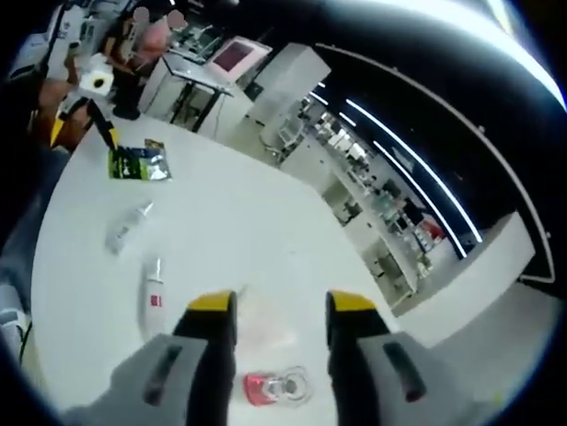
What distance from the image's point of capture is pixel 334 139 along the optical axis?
4592 mm

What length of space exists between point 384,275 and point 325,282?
2837 mm

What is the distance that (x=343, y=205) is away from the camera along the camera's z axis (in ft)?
11.028

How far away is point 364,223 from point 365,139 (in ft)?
9.542

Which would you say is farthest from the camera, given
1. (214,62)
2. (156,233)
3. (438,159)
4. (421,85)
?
(438,159)

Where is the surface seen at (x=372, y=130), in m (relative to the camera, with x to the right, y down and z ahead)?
(2.210, -2.030, 4.125)

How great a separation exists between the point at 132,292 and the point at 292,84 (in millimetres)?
5078

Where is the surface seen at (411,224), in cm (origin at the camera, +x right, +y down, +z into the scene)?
(311.7, 29.1, 394.9)

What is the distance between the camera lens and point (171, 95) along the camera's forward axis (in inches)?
55.73

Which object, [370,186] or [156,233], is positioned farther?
[370,186]

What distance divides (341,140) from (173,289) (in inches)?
196.65

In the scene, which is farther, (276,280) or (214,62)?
(214,62)

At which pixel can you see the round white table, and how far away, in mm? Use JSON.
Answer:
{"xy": [225, 230], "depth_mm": 426}

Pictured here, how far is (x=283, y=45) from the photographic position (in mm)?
3834

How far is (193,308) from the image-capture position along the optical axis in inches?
3.33

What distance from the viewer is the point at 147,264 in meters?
0.242

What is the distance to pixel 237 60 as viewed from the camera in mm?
625

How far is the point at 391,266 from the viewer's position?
2.737 meters
